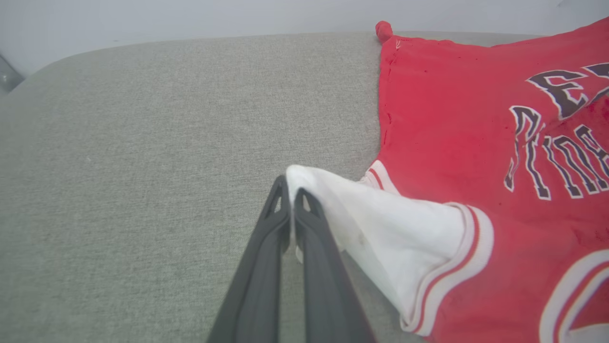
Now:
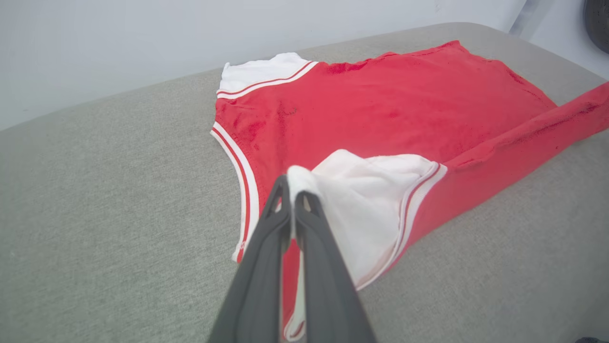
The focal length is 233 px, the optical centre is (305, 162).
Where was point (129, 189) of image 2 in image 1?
[214, 125]
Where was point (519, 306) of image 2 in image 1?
out of view
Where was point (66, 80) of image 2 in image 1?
[158, 19]
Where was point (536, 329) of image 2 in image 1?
out of view
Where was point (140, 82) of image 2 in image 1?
[224, 36]
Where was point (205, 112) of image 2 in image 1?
[297, 68]
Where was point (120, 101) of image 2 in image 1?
[211, 43]
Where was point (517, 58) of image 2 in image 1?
out of view
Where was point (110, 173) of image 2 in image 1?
[197, 106]
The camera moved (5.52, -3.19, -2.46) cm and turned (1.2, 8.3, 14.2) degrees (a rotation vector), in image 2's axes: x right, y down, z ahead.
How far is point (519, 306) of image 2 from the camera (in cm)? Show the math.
Match in image 1: out of view, so can't triangulate
Depth ~ 17.7 cm
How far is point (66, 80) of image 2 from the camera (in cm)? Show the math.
Match in image 1: (158, 19)
Lens distortion: too large to triangulate
Depth ~ 46.7 cm
